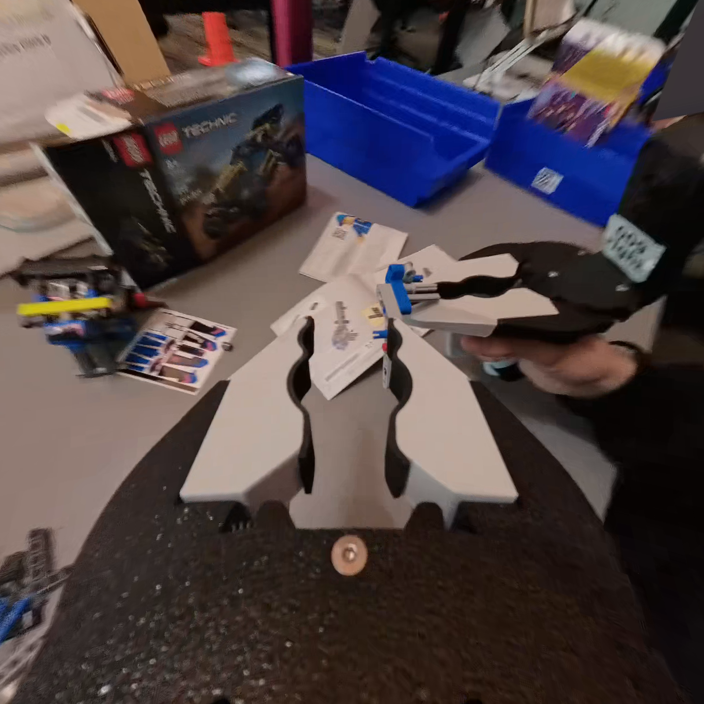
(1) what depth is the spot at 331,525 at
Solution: Approximately 218 mm
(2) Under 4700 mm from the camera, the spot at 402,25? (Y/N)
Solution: Y
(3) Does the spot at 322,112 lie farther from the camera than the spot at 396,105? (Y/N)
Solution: N
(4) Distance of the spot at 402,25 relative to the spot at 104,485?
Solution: Approximately 4004 mm
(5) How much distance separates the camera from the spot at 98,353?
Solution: Approximately 250 mm
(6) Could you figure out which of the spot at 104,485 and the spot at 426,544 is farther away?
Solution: The spot at 104,485
